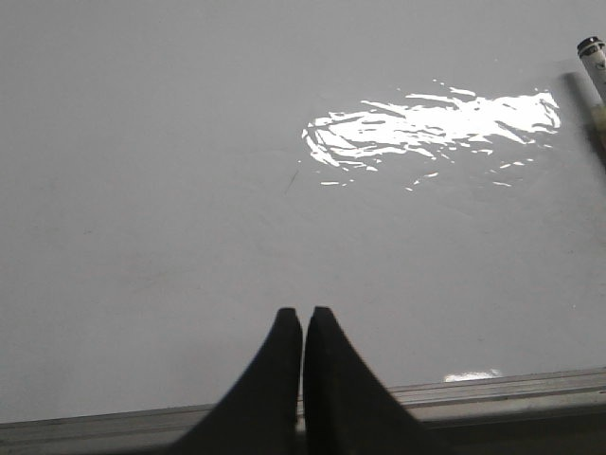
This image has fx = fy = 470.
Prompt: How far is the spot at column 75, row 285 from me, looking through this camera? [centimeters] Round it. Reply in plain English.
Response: Relative to the camera, the spot at column 75, row 285 sits at a depth of 26cm.

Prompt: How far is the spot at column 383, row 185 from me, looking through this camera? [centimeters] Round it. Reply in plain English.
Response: Relative to the camera, the spot at column 383, row 185 sits at a depth of 28cm.

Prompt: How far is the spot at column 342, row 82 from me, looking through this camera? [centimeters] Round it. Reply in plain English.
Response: Relative to the camera, the spot at column 342, row 82 sits at a depth of 31cm.

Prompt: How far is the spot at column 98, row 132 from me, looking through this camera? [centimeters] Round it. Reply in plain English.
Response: Relative to the camera, the spot at column 98, row 132 sits at a depth of 30cm.

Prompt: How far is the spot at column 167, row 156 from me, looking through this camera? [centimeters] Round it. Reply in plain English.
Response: Relative to the camera, the spot at column 167, row 156 sits at a depth of 29cm.

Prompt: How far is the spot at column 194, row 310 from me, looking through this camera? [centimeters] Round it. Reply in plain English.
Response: Relative to the camera, the spot at column 194, row 310 sits at a depth of 26cm.

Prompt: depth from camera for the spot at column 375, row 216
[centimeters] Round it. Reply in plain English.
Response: The depth of the spot at column 375, row 216 is 27cm.

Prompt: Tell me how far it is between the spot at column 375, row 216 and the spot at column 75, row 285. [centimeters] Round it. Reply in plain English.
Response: The direct distance between the spot at column 375, row 216 and the spot at column 75, row 285 works out to 18cm.

